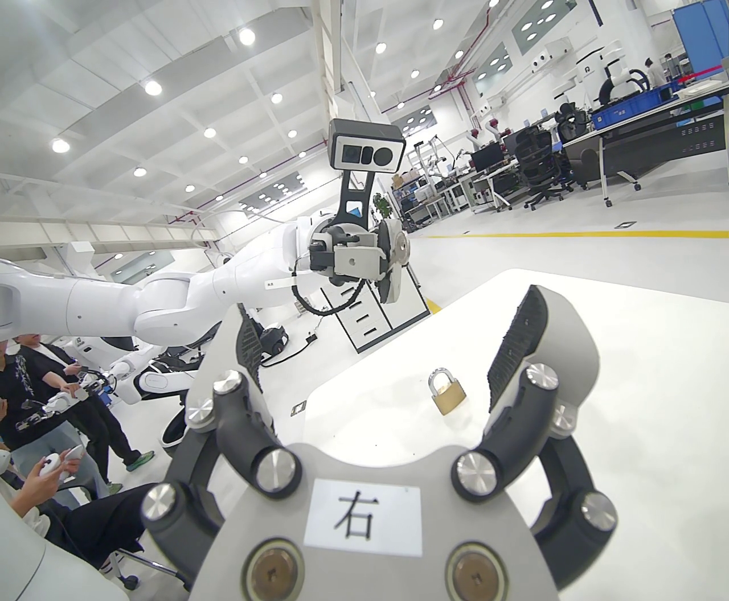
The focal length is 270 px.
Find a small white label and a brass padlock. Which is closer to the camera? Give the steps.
Small white label: at (350, 516), depth ~ 5.0 cm
Brass padlock: at (449, 395), depth ~ 38.0 cm
Comparison: 5.0 < 38.0
Closer to the camera: small white label
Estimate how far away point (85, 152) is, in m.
3.377
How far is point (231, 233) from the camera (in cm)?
605.7
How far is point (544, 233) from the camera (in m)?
2.939
